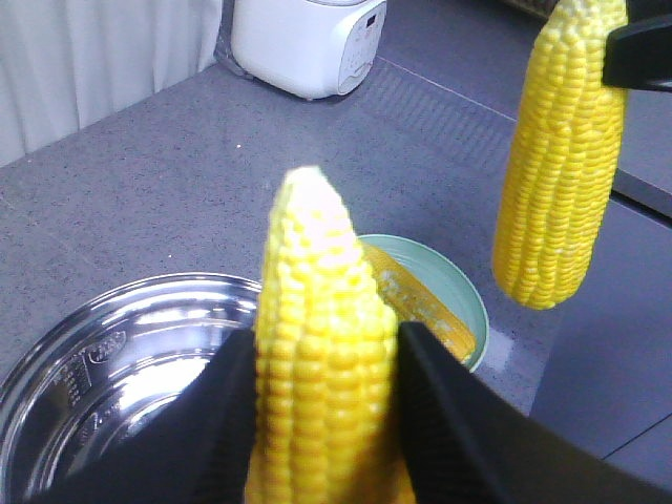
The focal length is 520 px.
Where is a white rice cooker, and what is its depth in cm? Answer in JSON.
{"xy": [306, 36], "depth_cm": 75.6}
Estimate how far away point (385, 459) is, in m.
0.107
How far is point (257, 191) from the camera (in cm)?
64.5
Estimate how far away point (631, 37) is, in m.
0.204
